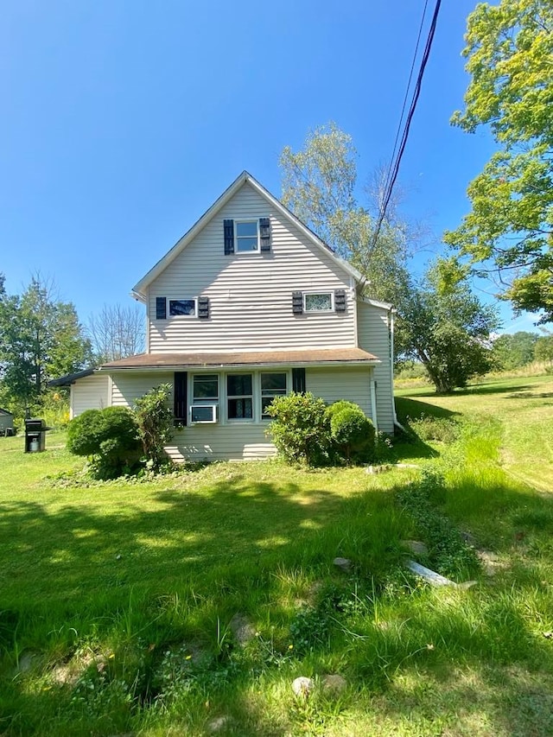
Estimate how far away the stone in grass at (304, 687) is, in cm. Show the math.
Endpoints: (291, 686), (314, 686)
Actual size ≈ 14.3 cm
Size in pixels = 314 - 291 = 23 px
Focal length ≈ 350 px
Distance = focal length · actual size / size in pixels = 350 · 14.3 / 23 = 217.6 cm
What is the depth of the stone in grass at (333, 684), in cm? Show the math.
Endpoints: (320, 683), (347, 683)
Actual size ≈ 16.6 cm
Size in pixels = 347 - 320 = 27 px
Distance = focal length · actual size / size in pixels = 350 · 16.6 / 27 = 215.2 cm
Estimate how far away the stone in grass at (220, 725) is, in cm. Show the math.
Endpoints: (208, 730), (230, 718)
Actual size ≈ 14.6 cm
Size in pixels = √((230 - 208)² + (730 - 718)²) = 25 px
Distance = focal length · actual size / size in pixels = 350 · 14.6 / 25 = 204.4 cm
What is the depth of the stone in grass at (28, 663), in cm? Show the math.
Endpoints: (17, 662), (40, 662)
Actual size ≈ 16.2 cm
Size in pixels = 40 - 17 = 23 px
Distance = focal length · actual size / size in pixels = 350 · 16.2 / 23 = 246.5 cm
